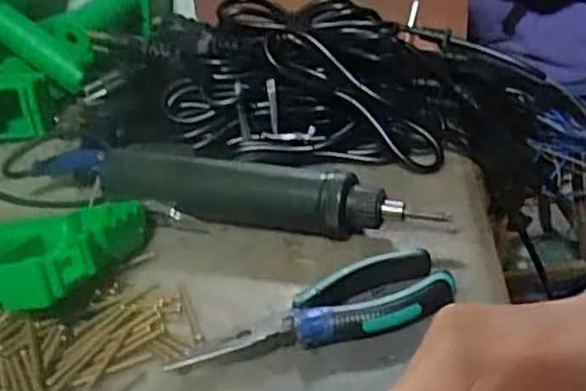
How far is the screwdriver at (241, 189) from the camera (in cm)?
46.7
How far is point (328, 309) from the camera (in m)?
0.367
